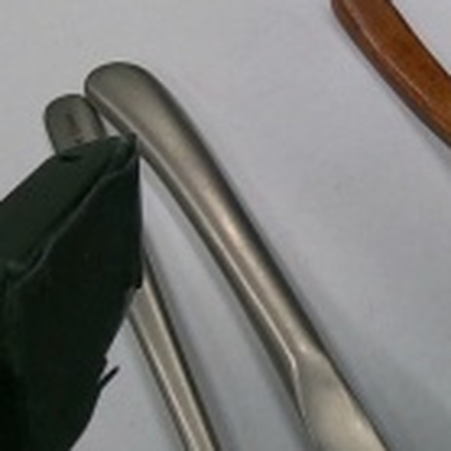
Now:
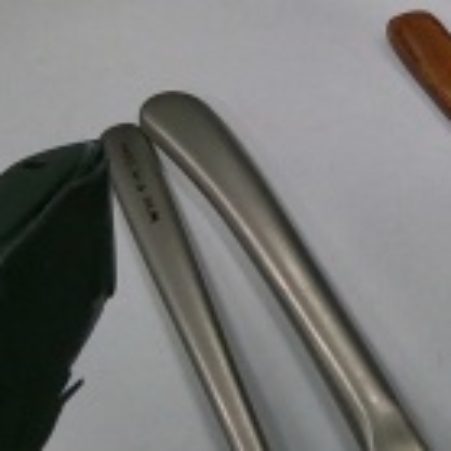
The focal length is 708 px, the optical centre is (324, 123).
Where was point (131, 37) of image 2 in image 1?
[80, 10]
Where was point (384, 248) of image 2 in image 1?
[320, 207]
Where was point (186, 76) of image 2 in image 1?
[133, 47]
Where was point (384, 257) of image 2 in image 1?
[320, 216]
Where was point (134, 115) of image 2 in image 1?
[80, 86]
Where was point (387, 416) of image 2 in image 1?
[316, 365]
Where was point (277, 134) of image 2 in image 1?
[220, 101]
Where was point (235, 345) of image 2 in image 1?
[171, 302]
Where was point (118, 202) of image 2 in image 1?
hidden
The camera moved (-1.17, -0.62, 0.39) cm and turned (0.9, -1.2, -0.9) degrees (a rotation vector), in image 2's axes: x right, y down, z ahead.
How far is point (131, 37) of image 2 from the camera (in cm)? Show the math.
Match in image 1: (80, 10)
Lens distortion: small
With the camera's turn undone = (80, 10) rotated by (-0.9, 1.2, 0.9) degrees = (99, 18)
Disparity in x = 99 - 131 = -32 px
Pixels from centre = 99 - 324 = -225 px
Depth = (focal length * move right - pixels from centre * move ahead) / disparity = (708 * (-1.17) - (-225) * 0.39) / (-32) = (-828.36 - (-87.75)) / (-32) = -740.61 / (-32) = 23.1 cm
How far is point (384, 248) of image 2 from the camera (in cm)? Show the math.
Match in image 1: (320, 207)
Lens distortion: small
With the camera's turn undone = (320, 207) rotated by (-0.9, 1.2, 0.9) degrees = (333, 218)
Disparity in x = 333 - 384 = -51 px
Pixels from centre = 333 - 324 = 9 px
Depth = (focal length * move right - pixels from centre * move ahead) / disparity = (708 * (-1.17) - 9 * 0.39) / (-51) = (-828.36 - 3.51) / (-51) = -831.87 / (-51) = 16.3 cm
